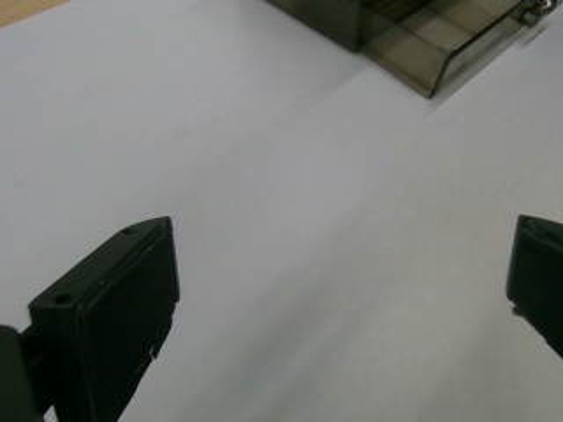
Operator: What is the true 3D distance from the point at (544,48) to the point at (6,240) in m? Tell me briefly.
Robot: Roughly 0.351 m in a straight line.
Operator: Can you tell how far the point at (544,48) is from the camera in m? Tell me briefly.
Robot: About 0.259 m.
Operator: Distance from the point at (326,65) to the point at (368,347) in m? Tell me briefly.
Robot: roughly 0.180 m
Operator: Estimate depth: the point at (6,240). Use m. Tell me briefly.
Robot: 0.190 m.
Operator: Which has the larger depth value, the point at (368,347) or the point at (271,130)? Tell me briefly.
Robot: The point at (271,130) is deeper.
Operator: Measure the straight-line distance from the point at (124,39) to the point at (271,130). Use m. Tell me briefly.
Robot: Somewhere around 0.137 m.
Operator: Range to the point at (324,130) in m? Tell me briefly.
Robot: 0.222 m, roughly.
